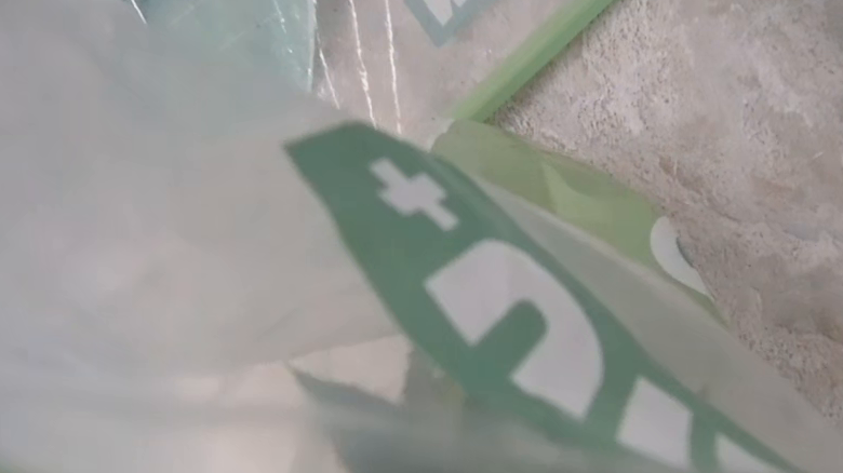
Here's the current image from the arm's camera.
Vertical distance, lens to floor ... 31.1 cm
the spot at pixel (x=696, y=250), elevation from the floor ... 0.0 cm
